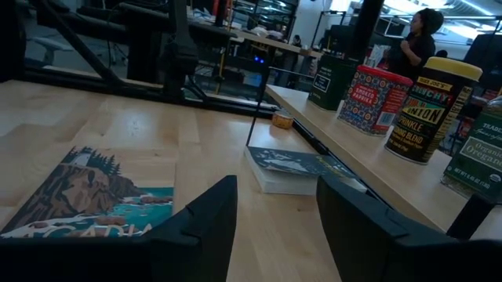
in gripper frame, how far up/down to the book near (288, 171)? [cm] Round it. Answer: The gripper's vertical error to the book near (288, 171), expressed in its own frame, is 15 cm down.
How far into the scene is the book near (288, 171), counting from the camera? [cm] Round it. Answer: The camera is 46 cm from the book near (288, 171).
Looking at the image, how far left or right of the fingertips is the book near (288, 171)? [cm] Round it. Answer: 5 cm to the right, more or less.
